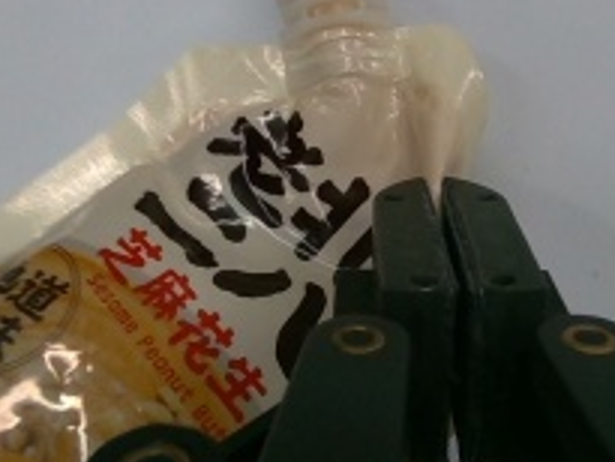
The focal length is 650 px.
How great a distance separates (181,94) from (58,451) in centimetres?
7.5

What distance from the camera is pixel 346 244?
0.095m

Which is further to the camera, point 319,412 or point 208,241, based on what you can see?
point 208,241

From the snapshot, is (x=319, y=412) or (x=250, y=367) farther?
(x=250, y=367)

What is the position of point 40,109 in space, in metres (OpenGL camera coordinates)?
(-0.054, 0.025, -0.138)

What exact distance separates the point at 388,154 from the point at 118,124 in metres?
0.061

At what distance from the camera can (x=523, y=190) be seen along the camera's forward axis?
0.131m

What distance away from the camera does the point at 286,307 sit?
0.295 ft

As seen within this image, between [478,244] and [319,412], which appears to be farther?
[478,244]

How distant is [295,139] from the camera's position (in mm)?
102

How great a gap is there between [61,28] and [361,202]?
8.6 cm

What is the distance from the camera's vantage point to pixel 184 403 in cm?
8.2

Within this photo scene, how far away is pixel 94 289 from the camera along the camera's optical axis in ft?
0.285

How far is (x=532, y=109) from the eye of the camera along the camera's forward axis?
13.7cm

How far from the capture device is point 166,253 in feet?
0.298

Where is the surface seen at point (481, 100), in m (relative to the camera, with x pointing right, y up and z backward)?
(0.036, 0.027, -0.131)

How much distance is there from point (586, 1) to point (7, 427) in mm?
143
